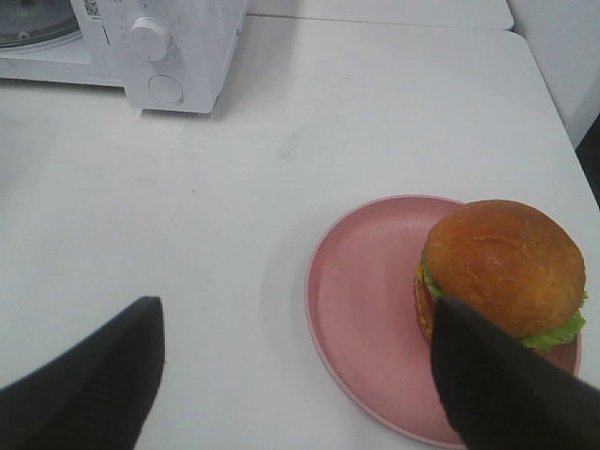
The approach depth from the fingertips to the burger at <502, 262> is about 16 centimeters.
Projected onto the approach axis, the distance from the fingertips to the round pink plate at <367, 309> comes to 22 centimeters.
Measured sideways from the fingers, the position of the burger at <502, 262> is 13 centimeters right.
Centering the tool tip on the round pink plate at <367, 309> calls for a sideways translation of 6 centimeters right.
